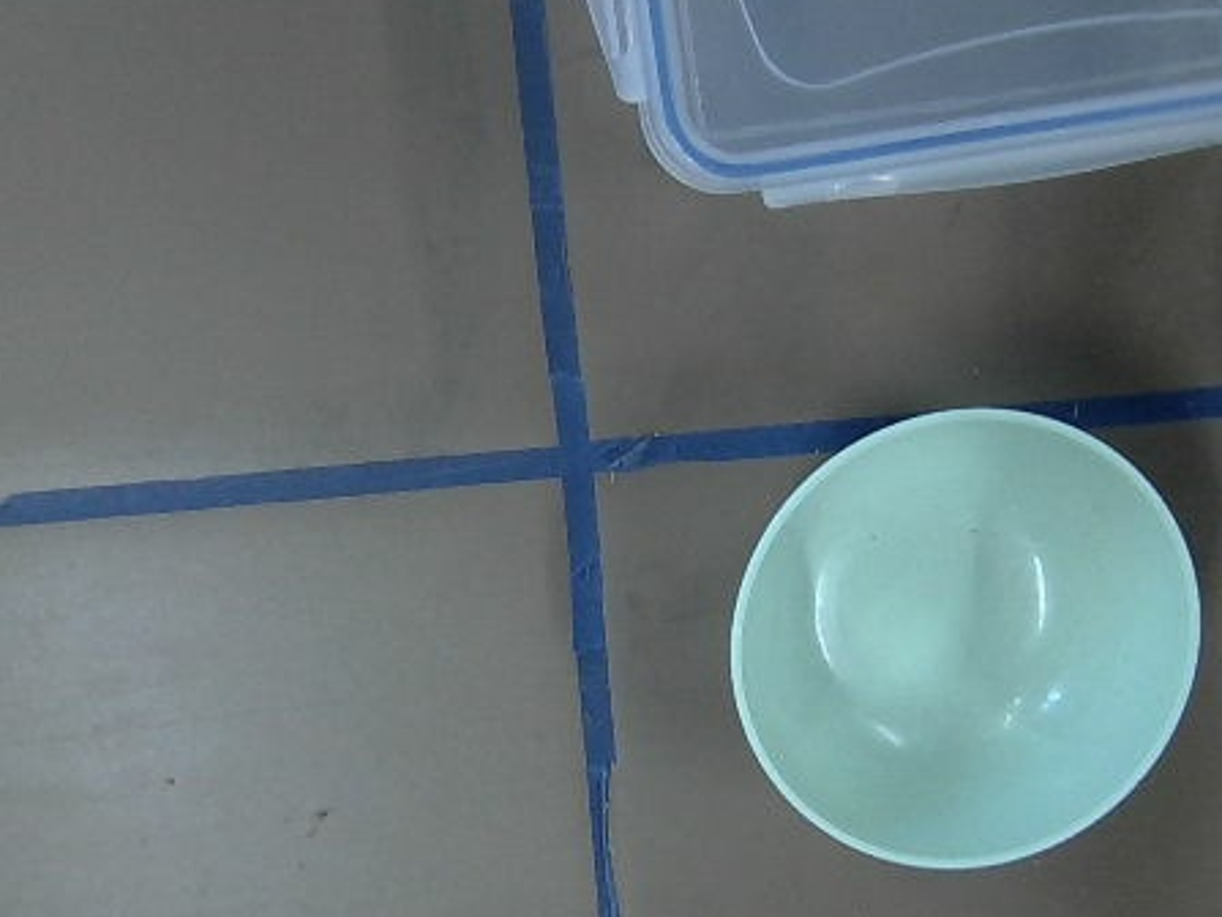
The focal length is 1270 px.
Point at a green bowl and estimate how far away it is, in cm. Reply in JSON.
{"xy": [966, 615], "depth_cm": 41.7}
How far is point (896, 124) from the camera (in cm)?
31.1
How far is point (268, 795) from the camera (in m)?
0.421
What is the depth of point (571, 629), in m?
0.415
